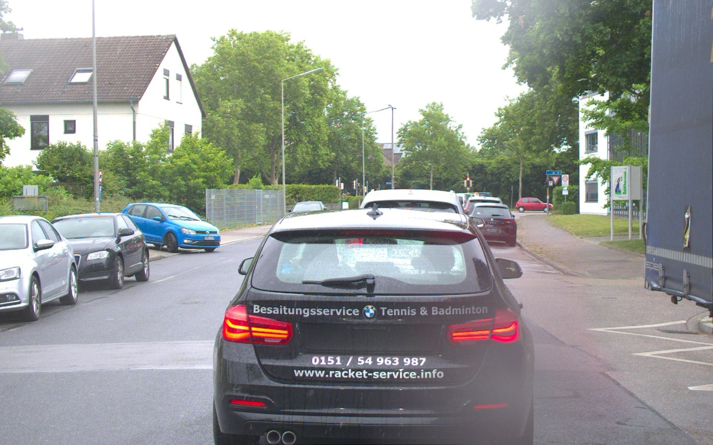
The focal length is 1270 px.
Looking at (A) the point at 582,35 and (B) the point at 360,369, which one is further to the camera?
(A) the point at 582,35

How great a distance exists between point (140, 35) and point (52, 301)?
53.2 metres

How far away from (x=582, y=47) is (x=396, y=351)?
25757mm

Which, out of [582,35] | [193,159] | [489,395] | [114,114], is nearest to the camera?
[489,395]

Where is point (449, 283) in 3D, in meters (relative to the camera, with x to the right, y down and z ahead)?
(0.51, 0.35, 6.81)

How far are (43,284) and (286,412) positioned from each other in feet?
36.7

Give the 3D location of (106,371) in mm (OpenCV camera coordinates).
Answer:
(-2211, 1362, 11332)

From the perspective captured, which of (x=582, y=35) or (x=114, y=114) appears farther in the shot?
(x=114, y=114)

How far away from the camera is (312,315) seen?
6.39m

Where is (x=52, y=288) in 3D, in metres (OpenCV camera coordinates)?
(-4.11, 0.95, 17.33)

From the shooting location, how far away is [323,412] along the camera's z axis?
6.24m

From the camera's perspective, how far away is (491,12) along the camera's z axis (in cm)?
3348

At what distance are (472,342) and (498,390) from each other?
262 mm

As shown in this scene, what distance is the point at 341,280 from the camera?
26.7 ft

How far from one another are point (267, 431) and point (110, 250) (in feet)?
54.5

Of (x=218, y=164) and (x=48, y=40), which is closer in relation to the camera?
(x=218, y=164)

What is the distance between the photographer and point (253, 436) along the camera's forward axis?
6255 mm

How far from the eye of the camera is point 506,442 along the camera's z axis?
244 inches

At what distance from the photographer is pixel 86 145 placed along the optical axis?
55.1 meters

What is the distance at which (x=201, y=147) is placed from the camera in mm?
59008

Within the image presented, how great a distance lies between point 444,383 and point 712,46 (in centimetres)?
226

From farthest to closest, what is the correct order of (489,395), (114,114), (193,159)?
(114,114), (193,159), (489,395)

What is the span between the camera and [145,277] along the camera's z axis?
86.7 ft
